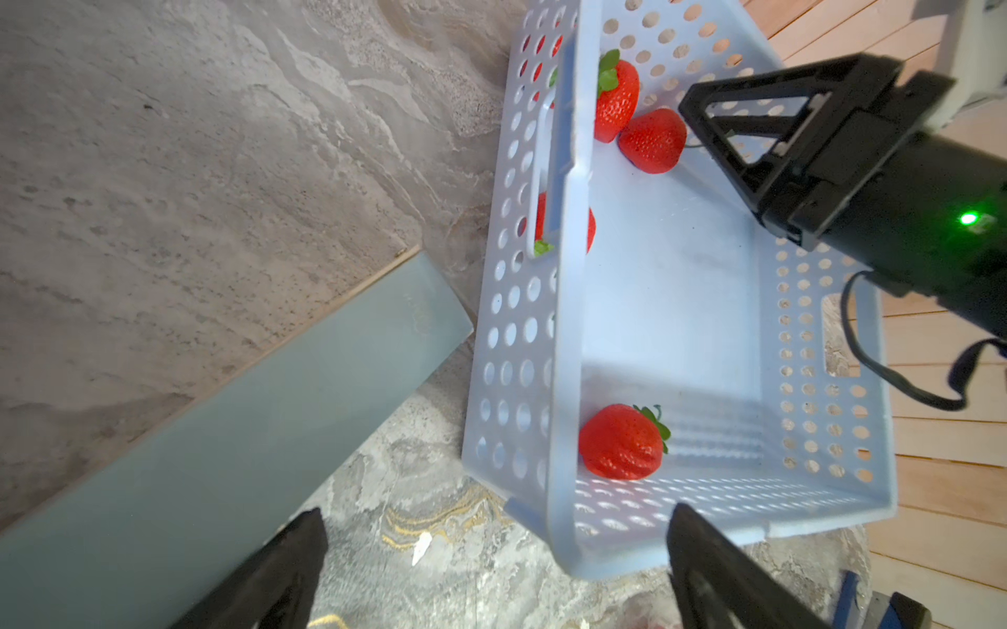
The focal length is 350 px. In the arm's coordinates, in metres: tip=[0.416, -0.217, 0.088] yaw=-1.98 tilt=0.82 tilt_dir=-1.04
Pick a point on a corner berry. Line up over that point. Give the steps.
Corner berry: at (620, 441)
Where the gripper would land: (407, 468)
Gap right in the picture ≈ 0.106 m
Gap up in the picture ≈ 0.005 m
Picture right, in the arm's axes = (cos(yaw), sin(yaw)) = (cos(-1.98), sin(-1.98)) = (-0.398, -0.917)
Picture up, in the arm's axes = (-sin(yaw), cos(yaw)) = (0.917, -0.398)
Move = gap right · picture right + gap up · picture up = 0.106 · (-0.398, -0.917) + 0.005 · (0.917, -0.398) = (-0.038, -0.099) m
New position = tip + move = (0.416, -0.217) + (-0.038, -0.099) = (0.378, -0.316) m
Length of the move = √((-0.038)² + (-0.099)²) = 0.106 m
Lined up to begin with (within 0.02 m)? 0.106 ≥ 0.02, so no
